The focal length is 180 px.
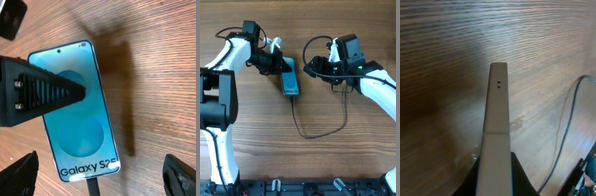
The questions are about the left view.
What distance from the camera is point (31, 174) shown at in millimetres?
87

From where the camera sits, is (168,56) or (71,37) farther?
(71,37)

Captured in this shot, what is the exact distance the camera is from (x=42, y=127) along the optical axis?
1.102 feet

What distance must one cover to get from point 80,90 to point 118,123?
0.067 meters

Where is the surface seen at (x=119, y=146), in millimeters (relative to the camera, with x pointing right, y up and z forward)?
(26, -59, 215)

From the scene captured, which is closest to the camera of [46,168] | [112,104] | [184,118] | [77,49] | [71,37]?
[184,118]

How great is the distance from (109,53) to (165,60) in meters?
0.070

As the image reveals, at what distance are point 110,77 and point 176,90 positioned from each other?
0.079 m

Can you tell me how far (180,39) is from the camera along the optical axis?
0.515 feet

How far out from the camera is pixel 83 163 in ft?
0.620

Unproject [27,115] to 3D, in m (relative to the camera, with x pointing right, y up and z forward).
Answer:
(-0.066, -0.017, 0.166)

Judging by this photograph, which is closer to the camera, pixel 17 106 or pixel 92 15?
pixel 17 106

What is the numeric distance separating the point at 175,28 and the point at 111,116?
11.8 cm

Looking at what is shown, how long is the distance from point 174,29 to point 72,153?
0.158 metres

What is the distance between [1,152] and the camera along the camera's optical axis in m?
0.503

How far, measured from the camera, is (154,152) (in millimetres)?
184

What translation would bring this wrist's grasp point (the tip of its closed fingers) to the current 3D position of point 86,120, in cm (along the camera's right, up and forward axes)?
(-1.4, 1.1, 9.4)

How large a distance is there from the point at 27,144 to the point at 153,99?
12.39 inches

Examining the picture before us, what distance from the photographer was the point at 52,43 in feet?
0.959

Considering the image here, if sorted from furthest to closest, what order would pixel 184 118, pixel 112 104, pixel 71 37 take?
pixel 71 37 > pixel 112 104 > pixel 184 118

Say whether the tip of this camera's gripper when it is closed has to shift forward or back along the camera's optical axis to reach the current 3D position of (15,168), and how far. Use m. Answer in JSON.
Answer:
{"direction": "back", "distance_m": 0.022}

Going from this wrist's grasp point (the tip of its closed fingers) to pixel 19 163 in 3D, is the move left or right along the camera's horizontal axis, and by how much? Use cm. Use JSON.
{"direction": "left", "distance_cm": 3.6}

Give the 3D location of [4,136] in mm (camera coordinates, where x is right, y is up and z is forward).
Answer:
(-252, -104, 479)

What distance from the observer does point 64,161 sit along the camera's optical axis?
0.620 ft

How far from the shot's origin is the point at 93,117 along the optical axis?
189 mm

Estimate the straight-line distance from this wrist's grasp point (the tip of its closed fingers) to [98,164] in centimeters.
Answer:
10.0

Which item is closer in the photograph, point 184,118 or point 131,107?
point 184,118
